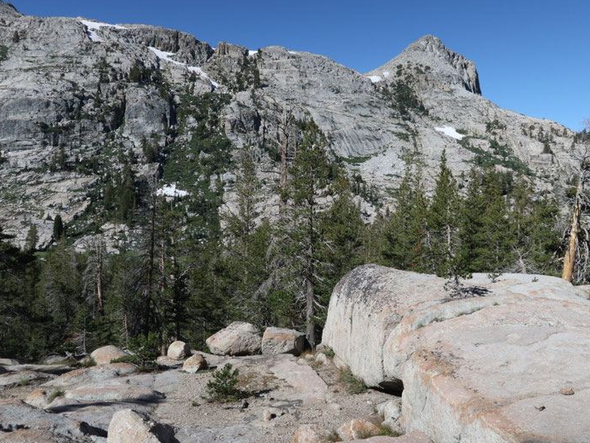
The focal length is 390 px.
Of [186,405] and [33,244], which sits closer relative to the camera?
[186,405]

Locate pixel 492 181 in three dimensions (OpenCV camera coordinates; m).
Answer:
(22.68, -4.55, 43.69)

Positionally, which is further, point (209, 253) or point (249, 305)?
point (209, 253)

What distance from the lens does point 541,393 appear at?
20.5 feet

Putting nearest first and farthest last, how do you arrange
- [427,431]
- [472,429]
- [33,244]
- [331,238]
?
[472,429] → [427,431] → [331,238] → [33,244]

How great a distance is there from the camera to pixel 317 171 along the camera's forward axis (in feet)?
70.9

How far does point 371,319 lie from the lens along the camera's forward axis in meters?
12.9

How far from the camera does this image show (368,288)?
14.3 m

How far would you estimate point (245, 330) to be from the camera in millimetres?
21087

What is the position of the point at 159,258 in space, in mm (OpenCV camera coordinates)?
(-8685, 2380, 25598)

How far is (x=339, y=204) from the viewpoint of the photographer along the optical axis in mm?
26109

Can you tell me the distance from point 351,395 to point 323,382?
6.42ft

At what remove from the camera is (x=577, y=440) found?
4.94 m

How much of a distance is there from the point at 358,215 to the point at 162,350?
26542 mm

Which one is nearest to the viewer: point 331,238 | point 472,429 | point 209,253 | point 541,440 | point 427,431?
point 541,440

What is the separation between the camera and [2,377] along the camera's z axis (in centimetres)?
1464

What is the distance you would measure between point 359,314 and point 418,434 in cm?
661

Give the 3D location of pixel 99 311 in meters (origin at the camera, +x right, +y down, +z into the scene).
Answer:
(-21.52, 9.90, 44.09)

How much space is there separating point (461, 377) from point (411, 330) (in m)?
3.26

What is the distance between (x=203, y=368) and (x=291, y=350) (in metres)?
4.42

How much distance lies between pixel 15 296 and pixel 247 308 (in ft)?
67.3

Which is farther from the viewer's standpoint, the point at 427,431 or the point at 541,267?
the point at 541,267

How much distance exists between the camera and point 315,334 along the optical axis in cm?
2403
